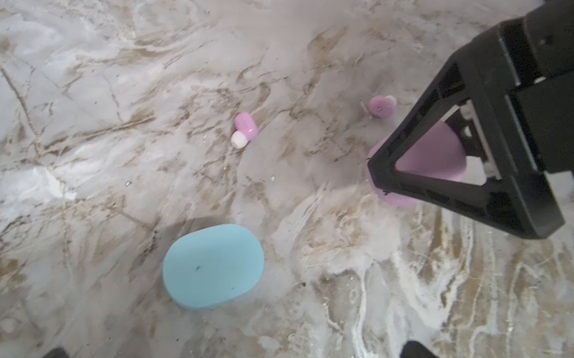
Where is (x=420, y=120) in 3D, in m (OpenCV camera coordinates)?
(0.055, -0.023, 0.153)

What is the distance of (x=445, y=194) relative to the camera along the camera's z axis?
0.15 metres

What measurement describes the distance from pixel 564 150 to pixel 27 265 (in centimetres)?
24.8

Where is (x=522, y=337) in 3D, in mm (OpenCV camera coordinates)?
(157, 101, 256)

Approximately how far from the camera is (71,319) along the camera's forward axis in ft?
0.56

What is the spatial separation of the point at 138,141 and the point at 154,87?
0.05 m

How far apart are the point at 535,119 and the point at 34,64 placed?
29.7cm

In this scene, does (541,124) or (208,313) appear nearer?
(541,124)

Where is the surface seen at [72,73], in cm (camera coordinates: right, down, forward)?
(-16.6, -7.7, 23.3)

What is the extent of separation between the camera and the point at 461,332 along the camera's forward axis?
0.798ft

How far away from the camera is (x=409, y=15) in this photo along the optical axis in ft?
1.24

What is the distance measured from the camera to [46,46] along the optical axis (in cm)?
23.5

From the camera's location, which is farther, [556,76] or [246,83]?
[246,83]

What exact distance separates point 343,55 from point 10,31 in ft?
0.94

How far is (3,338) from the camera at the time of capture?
0.16 m

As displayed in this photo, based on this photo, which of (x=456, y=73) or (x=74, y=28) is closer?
(x=456, y=73)

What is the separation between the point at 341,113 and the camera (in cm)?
29.4

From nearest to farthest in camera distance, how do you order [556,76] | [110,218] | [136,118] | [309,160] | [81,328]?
1. [556,76]
2. [81,328]
3. [110,218]
4. [136,118]
5. [309,160]

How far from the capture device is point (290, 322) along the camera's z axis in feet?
0.69

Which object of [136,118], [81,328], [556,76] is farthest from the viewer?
[136,118]

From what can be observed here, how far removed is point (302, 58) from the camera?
30.8 cm

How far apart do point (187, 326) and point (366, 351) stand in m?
0.11

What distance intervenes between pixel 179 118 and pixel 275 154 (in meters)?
0.08
